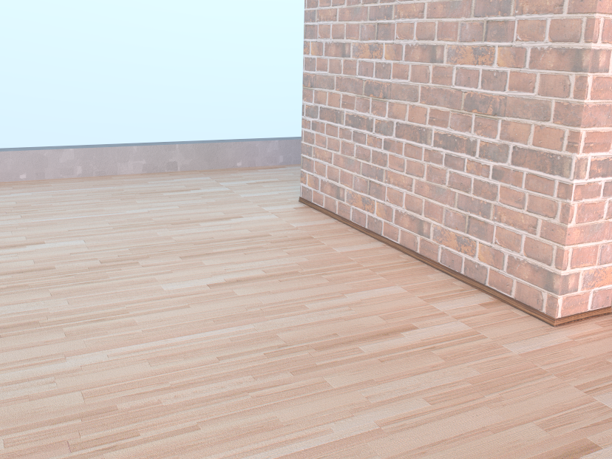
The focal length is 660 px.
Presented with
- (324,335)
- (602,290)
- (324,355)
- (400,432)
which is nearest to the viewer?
(400,432)

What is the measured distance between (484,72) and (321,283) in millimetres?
719

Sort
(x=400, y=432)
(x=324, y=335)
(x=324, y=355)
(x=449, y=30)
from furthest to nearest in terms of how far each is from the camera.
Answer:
(x=449, y=30)
(x=324, y=335)
(x=324, y=355)
(x=400, y=432)

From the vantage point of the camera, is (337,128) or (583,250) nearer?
(583,250)

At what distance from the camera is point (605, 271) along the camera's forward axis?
1.62m

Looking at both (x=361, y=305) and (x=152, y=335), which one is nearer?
(x=152, y=335)

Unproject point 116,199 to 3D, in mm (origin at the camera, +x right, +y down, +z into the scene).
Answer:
(-782, -122, 2734)

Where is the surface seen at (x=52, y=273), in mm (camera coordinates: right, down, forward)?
(-711, 124, 1864)

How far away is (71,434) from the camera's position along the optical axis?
3.66ft

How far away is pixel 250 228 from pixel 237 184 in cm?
76

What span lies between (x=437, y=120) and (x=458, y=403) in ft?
3.09

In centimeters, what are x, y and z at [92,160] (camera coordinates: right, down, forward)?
(-102, -33, 316)

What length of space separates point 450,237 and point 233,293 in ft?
2.14

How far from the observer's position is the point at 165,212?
2553 mm

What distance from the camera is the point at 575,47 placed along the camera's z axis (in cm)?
145

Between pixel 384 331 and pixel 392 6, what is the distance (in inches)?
42.5

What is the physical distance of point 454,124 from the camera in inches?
72.6

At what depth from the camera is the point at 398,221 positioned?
7.03 feet

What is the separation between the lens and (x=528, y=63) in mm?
1574

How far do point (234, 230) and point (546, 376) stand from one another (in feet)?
4.22

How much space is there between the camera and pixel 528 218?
5.33ft

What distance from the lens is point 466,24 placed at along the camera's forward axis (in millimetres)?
1758

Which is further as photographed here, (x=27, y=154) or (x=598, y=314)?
(x=27, y=154)
